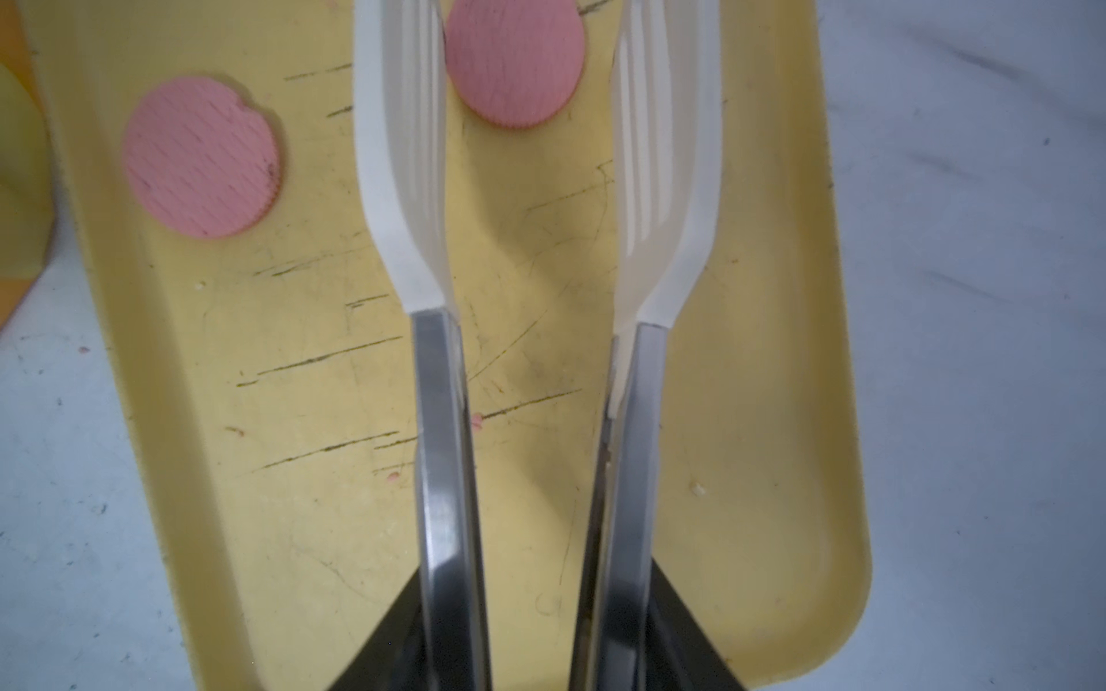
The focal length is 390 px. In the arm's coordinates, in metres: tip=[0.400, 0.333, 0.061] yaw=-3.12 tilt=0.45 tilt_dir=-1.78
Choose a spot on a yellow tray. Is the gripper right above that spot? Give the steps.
Yellow tray: at (255, 327)
Spot straight below the gripper: (529, 505)
Error right in the picture ≈ -0.085 m
Error up in the picture ≈ 0.055 m
Picture right, in the arm's axes = (cos(yaw), sin(yaw)) = (cos(-3.12), sin(-3.12)) = (-1.000, -0.022)
Picture up, in the arm's axes = (-sin(yaw), cos(yaw)) = (0.022, -1.000)
Move = error right × picture right + error up × picture up = -0.085 × (-1.000, -0.022) + 0.055 × (0.022, -1.000) = (0.086, -0.053) m
Target = tip + move = (0.400, 0.333) + (0.086, -0.053) = (0.486, 0.280) m
Length of the move = √(0.086² + (-0.053)²) = 0.101 m
Lined up (within 0.02 m)? 0.101 ≥ 0.02, so no
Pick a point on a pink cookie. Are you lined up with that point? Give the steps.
Pink cookie: at (201, 159)
Spot straight below the gripper: (529, 505)
Error right in the picture ≈ -0.096 m
Error up in the picture ≈ 0.099 m
Picture right, in the arm's axes = (cos(yaw), sin(yaw)) = (cos(-3.12), sin(-3.12)) = (-1.000, -0.022)
Picture up, in the arm's axes = (-sin(yaw), cos(yaw)) = (0.022, -1.000)
Move = error right × picture right + error up × picture up = -0.096 × (-1.000, -0.022) + 0.099 × (0.022, -1.000) = (0.098, -0.097) m
Target = tip + move = (0.400, 0.333) + (0.098, -0.097) = (0.498, 0.236) m
Length of the move = √(0.098² + (-0.097)²) = 0.138 m
Lined up (within 0.02 m)? 0.138 ≥ 0.02, so no
